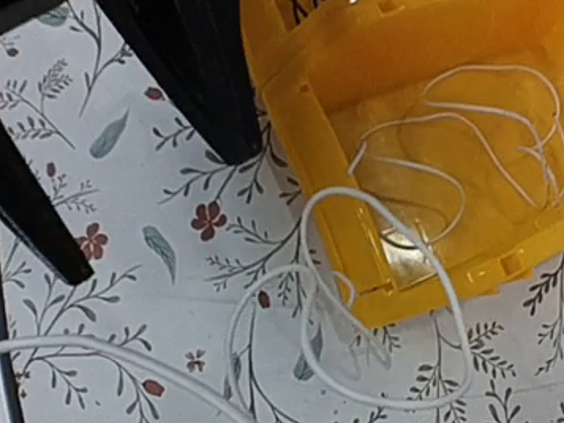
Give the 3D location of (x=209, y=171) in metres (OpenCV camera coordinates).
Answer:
(-0.037, -0.020, 0.273)

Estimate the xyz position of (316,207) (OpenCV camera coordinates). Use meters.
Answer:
(0.015, -0.002, 0.232)

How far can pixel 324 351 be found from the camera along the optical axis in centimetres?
25.0

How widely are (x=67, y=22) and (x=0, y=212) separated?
0.772 ft

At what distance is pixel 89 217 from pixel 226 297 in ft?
0.278

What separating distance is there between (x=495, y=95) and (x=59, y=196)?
9.49 inches

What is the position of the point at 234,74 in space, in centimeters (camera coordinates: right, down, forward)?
(-1.2, -3.4, 13.1)

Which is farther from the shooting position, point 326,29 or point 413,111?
point 413,111

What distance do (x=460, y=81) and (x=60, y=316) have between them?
0.245 metres

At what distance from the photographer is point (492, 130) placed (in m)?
0.268

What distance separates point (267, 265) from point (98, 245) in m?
0.088

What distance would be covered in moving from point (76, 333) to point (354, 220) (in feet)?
0.498

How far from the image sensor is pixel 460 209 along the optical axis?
0.259 m

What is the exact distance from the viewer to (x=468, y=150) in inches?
10.45

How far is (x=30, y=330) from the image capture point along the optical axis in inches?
10.19

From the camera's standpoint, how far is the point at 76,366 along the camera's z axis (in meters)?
0.254

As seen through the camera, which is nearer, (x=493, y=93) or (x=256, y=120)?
(x=256, y=120)

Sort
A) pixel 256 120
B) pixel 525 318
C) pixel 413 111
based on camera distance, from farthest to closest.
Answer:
pixel 413 111
pixel 525 318
pixel 256 120

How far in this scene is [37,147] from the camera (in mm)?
281

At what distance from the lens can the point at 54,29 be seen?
0.981ft

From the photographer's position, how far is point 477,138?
267mm

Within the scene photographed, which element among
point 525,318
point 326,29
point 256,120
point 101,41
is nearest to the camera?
point 256,120

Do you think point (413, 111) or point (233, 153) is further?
point (413, 111)
